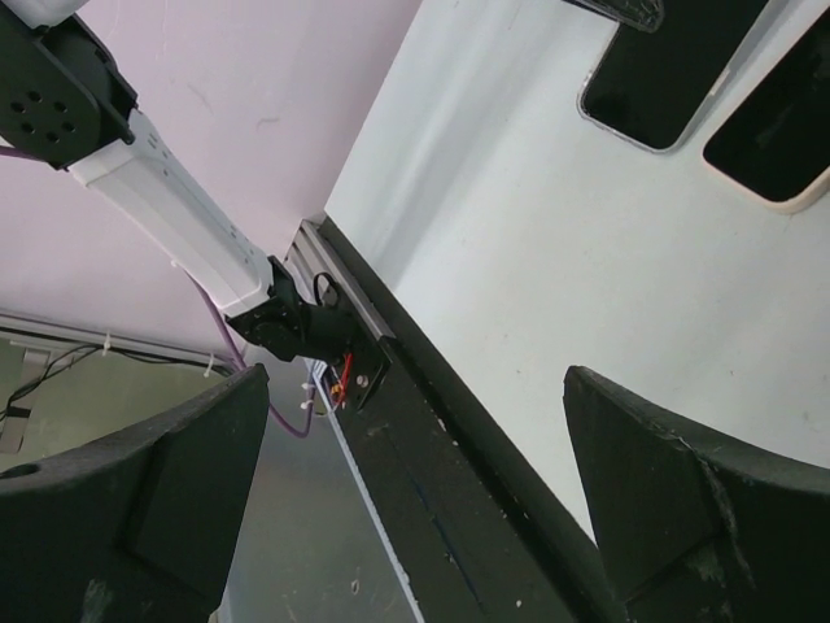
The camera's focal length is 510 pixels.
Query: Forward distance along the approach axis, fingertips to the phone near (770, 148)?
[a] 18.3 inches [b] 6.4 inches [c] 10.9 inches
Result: b
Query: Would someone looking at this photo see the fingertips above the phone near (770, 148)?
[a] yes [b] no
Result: b
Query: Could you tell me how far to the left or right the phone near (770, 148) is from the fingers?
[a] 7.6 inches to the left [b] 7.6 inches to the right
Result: b
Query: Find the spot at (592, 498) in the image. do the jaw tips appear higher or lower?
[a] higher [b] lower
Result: a
